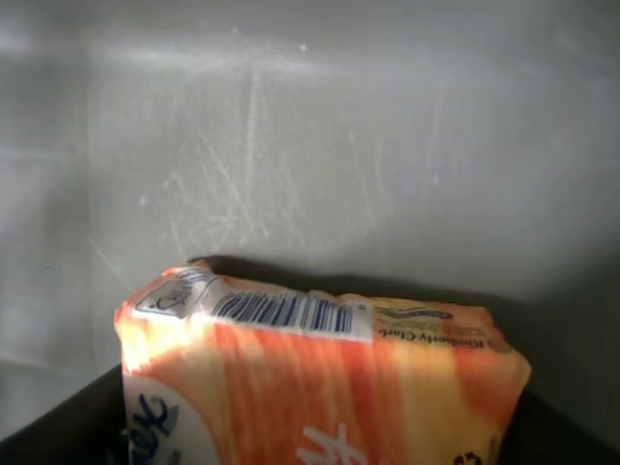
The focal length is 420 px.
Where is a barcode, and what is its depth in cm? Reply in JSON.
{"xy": [301, 311], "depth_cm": 7.2}
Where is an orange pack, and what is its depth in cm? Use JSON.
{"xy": [280, 375], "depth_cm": 6.6}
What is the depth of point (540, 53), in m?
0.08
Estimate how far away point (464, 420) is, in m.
0.06
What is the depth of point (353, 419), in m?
0.07
